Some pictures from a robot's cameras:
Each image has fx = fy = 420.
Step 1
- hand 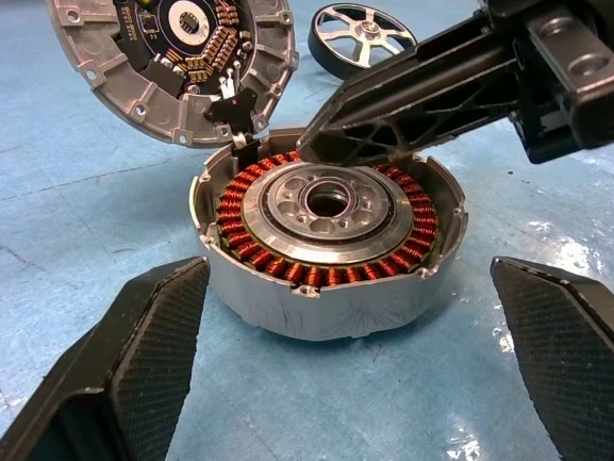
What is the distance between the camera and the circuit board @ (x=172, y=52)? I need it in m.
0.156 metres
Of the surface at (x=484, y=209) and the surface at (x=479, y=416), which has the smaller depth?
the surface at (x=479, y=416)
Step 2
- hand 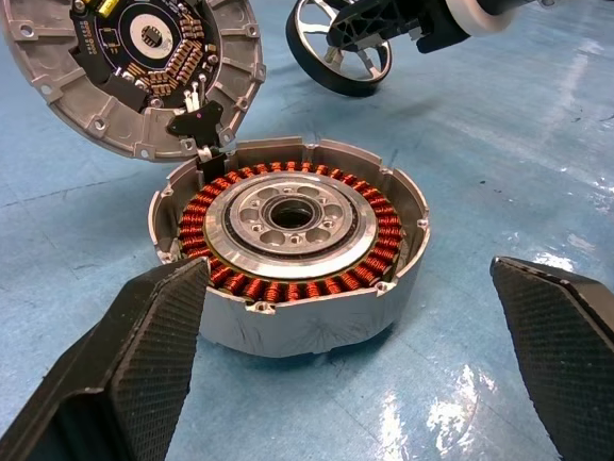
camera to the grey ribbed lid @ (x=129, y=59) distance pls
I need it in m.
0.154 metres
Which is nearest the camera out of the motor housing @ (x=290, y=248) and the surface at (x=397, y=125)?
the motor housing @ (x=290, y=248)
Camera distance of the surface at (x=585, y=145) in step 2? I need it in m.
0.268 metres
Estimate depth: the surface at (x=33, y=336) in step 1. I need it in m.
0.135 metres
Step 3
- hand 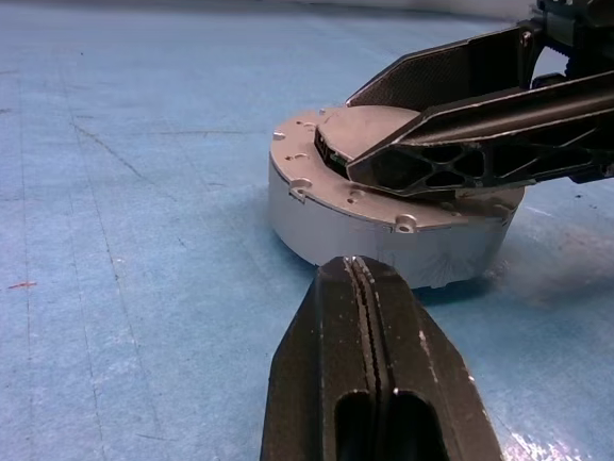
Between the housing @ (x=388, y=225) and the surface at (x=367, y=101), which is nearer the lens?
the housing @ (x=388, y=225)
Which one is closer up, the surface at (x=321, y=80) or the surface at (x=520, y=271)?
the surface at (x=520, y=271)
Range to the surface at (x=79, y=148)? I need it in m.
0.211 metres
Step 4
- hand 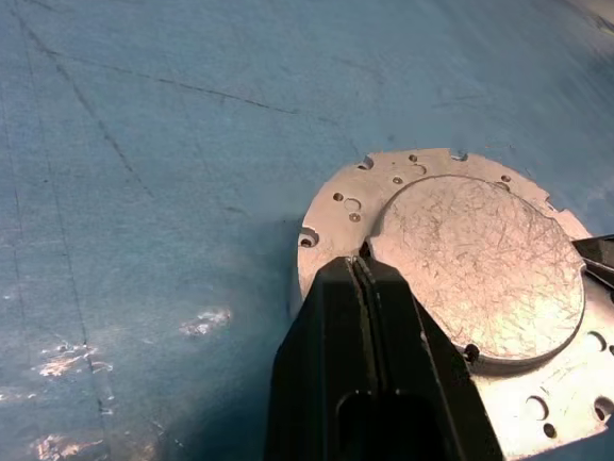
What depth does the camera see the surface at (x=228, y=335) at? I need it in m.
0.119 metres
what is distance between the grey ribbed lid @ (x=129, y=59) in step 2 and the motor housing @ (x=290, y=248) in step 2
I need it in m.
0.093 metres
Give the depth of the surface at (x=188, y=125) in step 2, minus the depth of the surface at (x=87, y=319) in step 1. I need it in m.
0.022 metres
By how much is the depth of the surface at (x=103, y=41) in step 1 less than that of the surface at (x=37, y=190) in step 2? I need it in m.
0.061 metres
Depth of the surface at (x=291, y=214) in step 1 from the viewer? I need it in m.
0.144 metres
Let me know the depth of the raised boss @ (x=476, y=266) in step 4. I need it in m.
0.108 metres
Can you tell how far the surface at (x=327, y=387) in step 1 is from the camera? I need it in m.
0.126 metres
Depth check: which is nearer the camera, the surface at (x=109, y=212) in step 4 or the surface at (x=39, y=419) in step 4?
the surface at (x=39, y=419) in step 4
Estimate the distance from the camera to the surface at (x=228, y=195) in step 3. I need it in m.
0.191 metres
